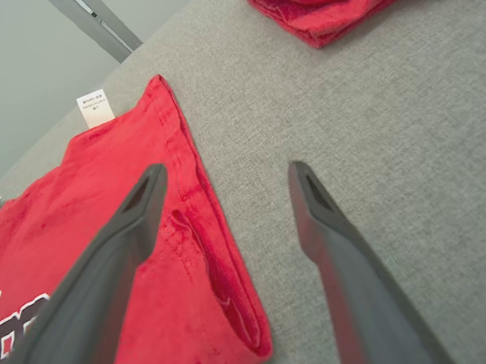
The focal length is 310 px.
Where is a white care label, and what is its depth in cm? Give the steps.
Position in the image: (94, 105)
Opposite edges: (88, 94), (102, 123)
Span in the image = √((102 − 88)² + (123 − 94)²) = 32 px
True span ≈ 3.0 cm
Depth = focal length × true span / span in the image = 310 × 3.0 / 32 = 29.1 cm
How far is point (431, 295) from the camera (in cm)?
11.3
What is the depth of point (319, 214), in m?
0.08
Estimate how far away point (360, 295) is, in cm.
6.3
